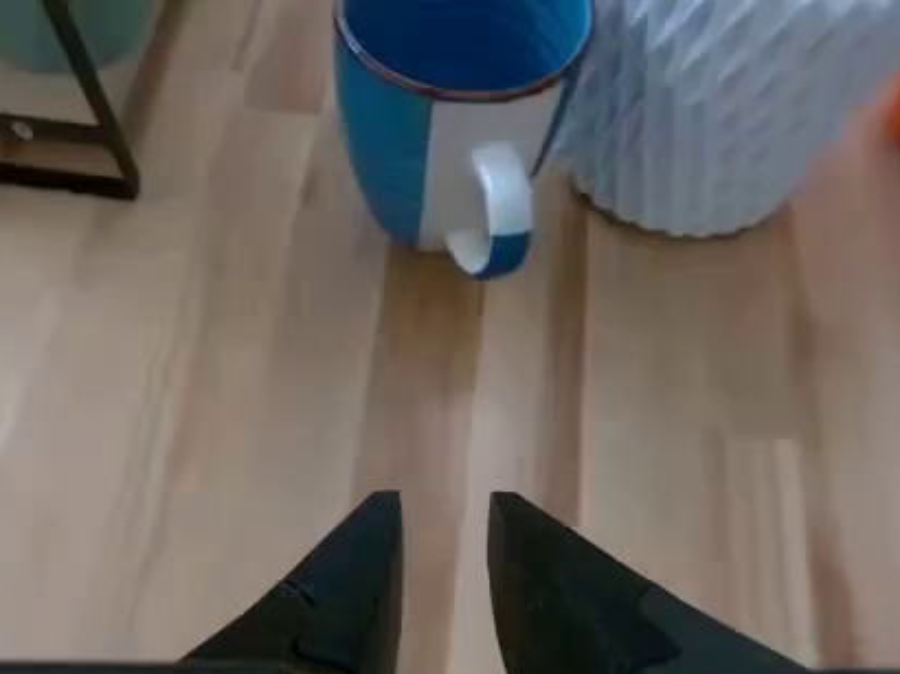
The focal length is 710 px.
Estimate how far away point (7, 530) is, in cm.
26.0
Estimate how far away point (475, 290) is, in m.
0.309
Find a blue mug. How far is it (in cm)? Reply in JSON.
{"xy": [455, 66], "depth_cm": 28.8}
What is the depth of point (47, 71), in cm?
28.8
